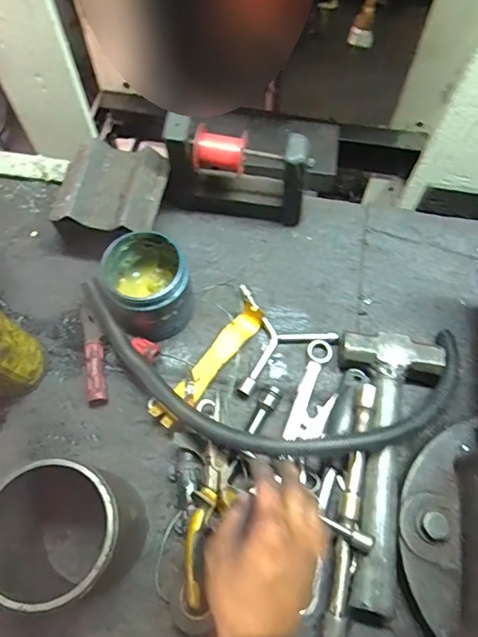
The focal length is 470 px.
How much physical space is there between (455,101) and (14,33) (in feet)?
2.009

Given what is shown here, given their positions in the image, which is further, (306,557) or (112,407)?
(112,407)

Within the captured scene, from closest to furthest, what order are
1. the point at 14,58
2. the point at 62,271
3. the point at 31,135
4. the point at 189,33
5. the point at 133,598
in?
1. the point at 133,598
2. the point at 62,271
3. the point at 14,58
4. the point at 31,135
5. the point at 189,33

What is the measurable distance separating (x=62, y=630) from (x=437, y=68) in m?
1.056

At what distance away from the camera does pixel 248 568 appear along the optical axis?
349mm

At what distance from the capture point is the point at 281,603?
1.114 feet

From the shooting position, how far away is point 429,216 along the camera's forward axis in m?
0.648

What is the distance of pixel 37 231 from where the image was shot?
62.2 cm

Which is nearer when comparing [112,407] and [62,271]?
[112,407]

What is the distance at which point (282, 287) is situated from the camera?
0.599 meters

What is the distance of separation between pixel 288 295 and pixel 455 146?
34.5cm

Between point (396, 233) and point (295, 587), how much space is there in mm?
451

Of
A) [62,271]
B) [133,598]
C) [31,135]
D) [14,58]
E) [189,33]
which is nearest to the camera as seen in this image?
[133,598]

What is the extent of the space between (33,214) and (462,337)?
58.1 cm

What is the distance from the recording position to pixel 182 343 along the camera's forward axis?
1.847 ft

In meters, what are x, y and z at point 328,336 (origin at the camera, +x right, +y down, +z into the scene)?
(0.106, 0.021, 0.550)

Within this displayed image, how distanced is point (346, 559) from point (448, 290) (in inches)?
13.85

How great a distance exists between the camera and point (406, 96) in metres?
0.955

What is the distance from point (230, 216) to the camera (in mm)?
637

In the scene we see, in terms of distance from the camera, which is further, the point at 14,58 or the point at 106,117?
the point at 106,117

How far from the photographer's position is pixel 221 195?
24.03 inches

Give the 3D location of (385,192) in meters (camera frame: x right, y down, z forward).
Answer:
(0.367, -0.316, 1.167)

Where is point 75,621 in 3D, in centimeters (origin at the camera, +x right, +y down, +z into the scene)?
(-15.3, 28.4, 43.6)
